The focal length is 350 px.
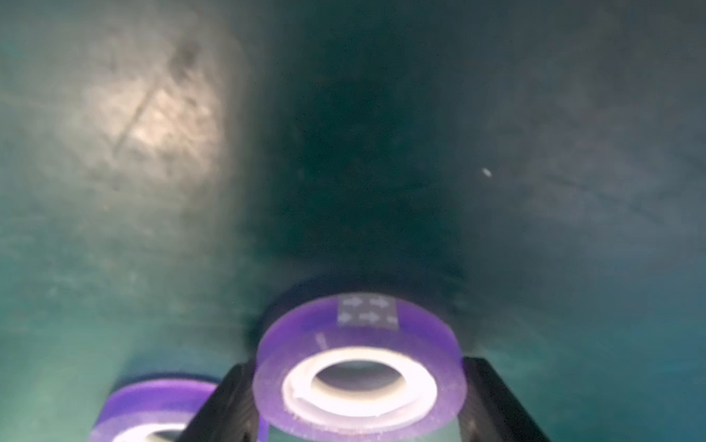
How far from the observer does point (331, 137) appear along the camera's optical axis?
2.40 inches

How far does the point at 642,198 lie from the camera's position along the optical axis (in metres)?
0.074

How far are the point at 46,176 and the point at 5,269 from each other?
0.093 feet

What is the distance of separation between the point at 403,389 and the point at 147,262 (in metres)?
0.069

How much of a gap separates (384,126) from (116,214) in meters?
0.054

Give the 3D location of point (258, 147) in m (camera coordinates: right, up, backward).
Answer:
(-0.017, 0.012, -0.061)

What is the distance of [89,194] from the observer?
0.064 metres

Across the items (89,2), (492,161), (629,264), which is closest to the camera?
(89,2)

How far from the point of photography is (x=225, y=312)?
0.283ft

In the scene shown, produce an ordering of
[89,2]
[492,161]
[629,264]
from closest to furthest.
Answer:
[89,2] → [492,161] → [629,264]

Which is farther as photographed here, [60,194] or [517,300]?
[517,300]

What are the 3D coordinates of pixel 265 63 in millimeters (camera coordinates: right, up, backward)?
(-13, 23, -52)

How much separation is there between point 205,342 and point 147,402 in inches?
0.99

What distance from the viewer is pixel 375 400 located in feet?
0.325

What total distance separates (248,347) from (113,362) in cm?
3.7

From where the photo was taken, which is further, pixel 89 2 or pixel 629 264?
pixel 629 264

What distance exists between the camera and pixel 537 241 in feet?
0.261

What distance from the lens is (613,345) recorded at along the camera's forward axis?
10.8 cm

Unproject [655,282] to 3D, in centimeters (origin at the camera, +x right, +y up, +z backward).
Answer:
(7.6, -1.4, -9.2)

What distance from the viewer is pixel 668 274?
9.0cm

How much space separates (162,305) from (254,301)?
0.022m

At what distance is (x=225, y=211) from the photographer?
0.225 ft
